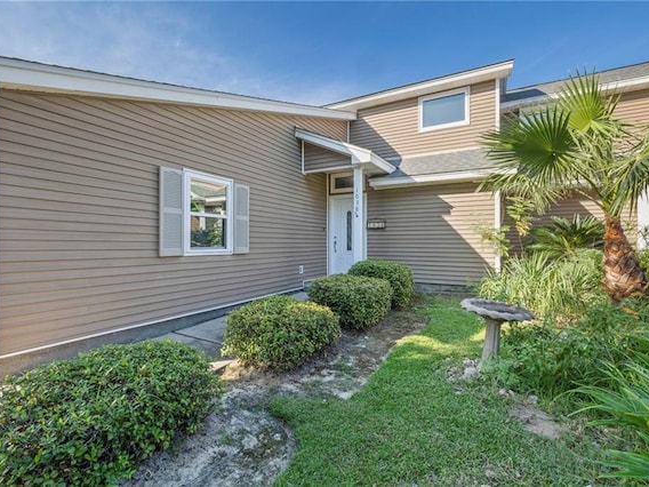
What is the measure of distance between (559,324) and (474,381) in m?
2.34

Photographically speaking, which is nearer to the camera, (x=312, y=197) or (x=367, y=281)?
(x=367, y=281)

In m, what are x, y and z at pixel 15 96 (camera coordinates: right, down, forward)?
(-3.45, -1.64, 3.53)

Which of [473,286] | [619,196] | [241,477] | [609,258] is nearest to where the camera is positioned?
[241,477]

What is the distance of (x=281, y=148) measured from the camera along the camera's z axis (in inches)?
302

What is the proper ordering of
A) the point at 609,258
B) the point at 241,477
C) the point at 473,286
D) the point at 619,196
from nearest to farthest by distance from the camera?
the point at 241,477 < the point at 619,196 < the point at 609,258 < the point at 473,286

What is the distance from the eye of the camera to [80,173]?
410 centimetres

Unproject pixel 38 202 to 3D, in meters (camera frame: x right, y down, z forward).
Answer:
(-3.35, -0.48, 3.70)

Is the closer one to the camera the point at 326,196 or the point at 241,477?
the point at 241,477

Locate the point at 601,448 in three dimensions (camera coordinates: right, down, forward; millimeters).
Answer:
(1946, 1439, 2233)

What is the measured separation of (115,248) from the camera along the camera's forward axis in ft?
14.7

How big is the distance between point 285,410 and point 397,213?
6.94 metres

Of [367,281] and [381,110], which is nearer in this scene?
[367,281]

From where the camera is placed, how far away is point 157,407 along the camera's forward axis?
2126 millimetres

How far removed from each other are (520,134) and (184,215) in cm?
527

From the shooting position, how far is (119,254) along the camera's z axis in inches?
178

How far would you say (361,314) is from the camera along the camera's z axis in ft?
16.8

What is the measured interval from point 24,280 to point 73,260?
1.75 feet

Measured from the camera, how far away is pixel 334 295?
17.1 feet

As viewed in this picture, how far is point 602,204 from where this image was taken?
4470 mm

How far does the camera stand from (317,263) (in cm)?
894

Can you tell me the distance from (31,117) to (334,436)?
4719 mm

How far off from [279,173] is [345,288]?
370 centimetres
